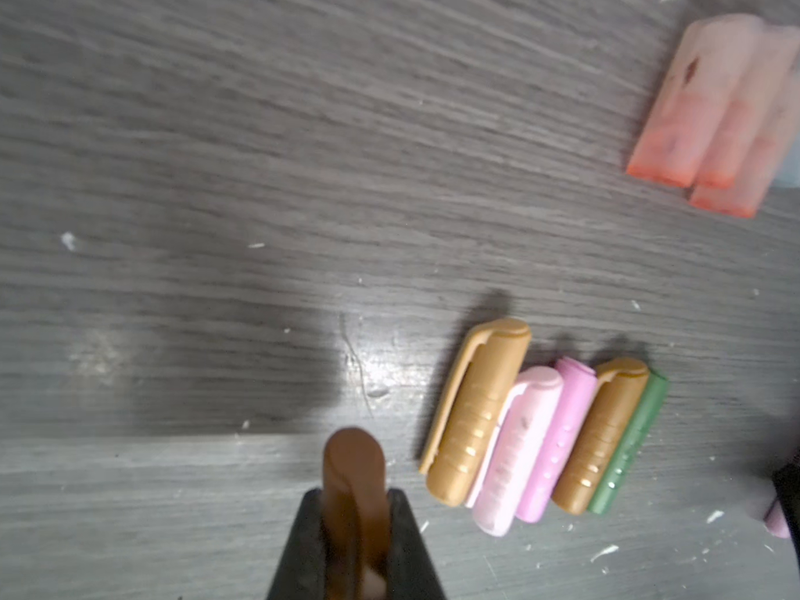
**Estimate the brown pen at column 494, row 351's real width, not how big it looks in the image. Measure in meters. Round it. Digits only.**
0.02

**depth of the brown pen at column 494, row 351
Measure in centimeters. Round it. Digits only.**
11

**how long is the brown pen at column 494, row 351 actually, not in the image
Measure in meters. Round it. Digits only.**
0.06

